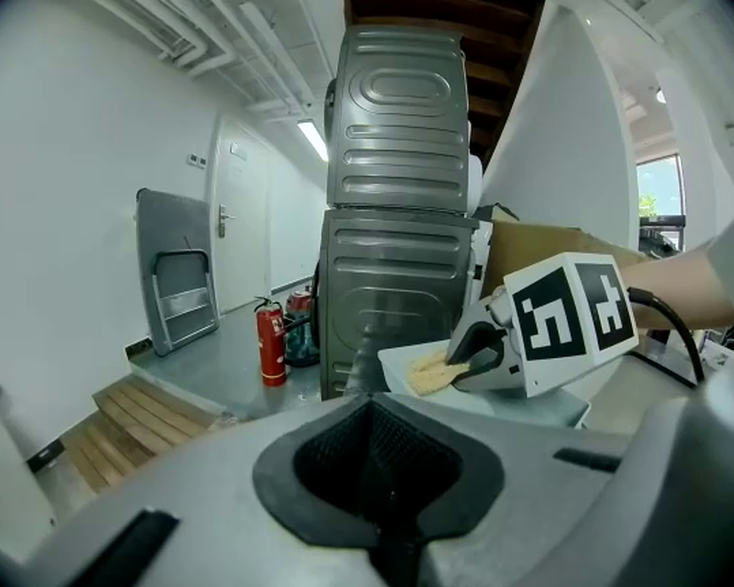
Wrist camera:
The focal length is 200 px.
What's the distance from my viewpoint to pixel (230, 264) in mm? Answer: 1992 millimetres
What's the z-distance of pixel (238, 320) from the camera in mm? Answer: 1850 millimetres
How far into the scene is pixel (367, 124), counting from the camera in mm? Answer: 579 millimetres
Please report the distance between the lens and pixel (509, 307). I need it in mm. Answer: 146 millimetres
